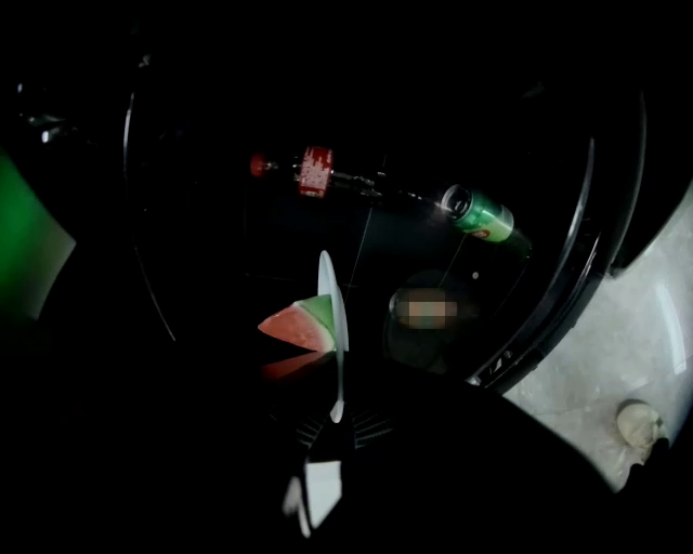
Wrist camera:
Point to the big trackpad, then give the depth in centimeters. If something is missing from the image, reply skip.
skip
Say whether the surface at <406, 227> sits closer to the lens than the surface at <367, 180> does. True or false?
false
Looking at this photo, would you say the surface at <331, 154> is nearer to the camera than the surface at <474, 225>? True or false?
true
